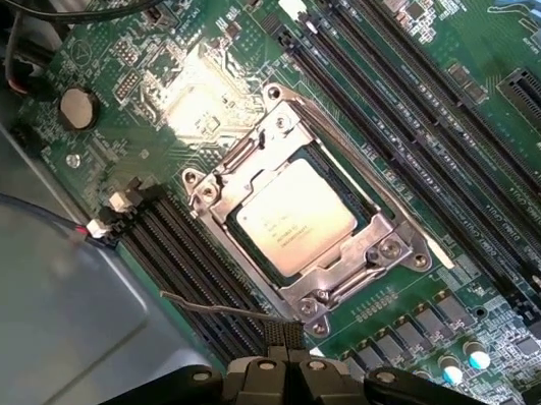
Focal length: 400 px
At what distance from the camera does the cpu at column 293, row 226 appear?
Approximately 6.7 in.
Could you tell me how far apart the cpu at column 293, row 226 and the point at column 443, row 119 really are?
Approximately 2.8 in.
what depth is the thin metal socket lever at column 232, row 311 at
Approximately 7.5 in.
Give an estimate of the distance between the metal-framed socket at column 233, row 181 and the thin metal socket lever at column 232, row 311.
Approximately 2.5 in.
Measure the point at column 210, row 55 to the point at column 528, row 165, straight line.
Approximately 5.2 in.
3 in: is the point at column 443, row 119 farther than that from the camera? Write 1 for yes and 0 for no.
1
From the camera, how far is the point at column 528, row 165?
Approximately 5.9 in.
